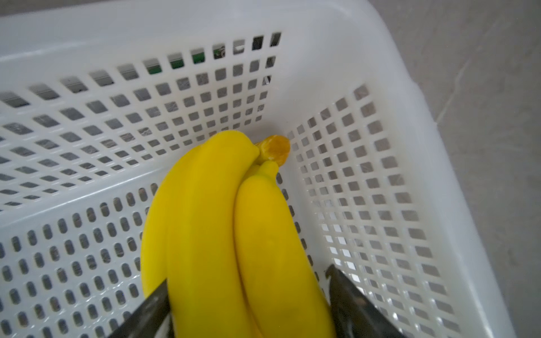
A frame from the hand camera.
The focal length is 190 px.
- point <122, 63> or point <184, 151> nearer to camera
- point <122, 63>
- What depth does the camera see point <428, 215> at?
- 9.9 centimeters
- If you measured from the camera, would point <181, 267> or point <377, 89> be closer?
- point <181, 267>
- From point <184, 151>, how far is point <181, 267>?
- 10.0 centimeters
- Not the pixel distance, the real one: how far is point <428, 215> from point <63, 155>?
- 20.5 centimeters
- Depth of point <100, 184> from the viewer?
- 14.5 centimeters
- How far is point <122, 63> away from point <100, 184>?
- 10.7 centimeters
